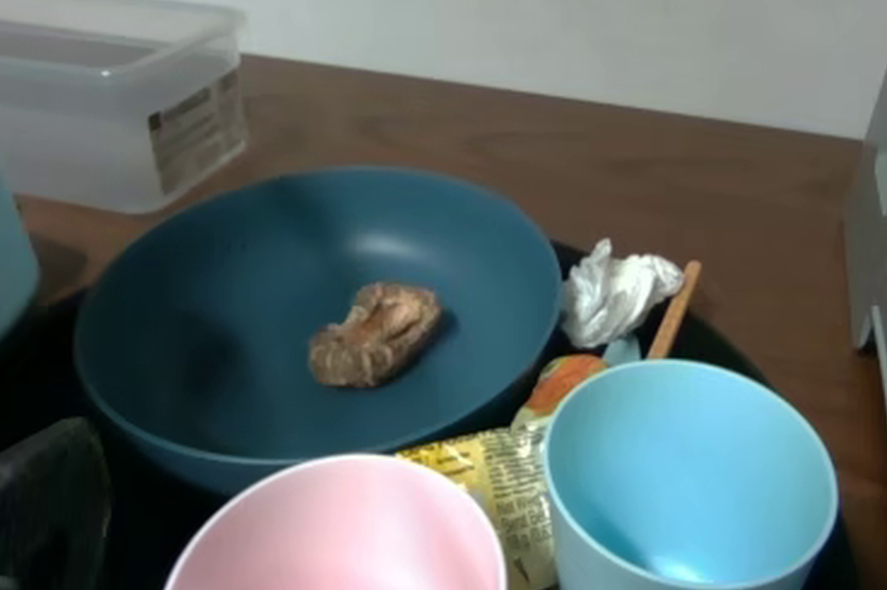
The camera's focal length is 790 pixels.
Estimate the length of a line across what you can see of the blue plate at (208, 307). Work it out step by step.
Real size ~ 19.5 cm
Opposite edges: (83, 381), (553, 256)
Apparent size = sqrt((553 - 83)**2 + (381 - 256)**2) = 486 px
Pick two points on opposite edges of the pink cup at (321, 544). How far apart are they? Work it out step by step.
Real size ~ 7.3 cm
Opposite edges: (191, 544), (497, 544)
Apparent size = 497 - 191 = 306 px
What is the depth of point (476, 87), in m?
0.667
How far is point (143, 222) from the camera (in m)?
0.473
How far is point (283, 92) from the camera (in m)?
0.660
